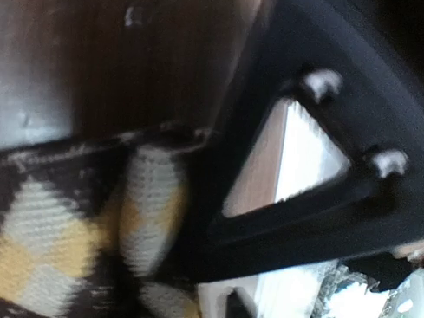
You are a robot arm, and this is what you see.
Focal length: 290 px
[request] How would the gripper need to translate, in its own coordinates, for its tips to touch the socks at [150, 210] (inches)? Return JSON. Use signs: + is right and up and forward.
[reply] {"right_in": -0.4, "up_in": 1.8, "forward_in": -0.3}
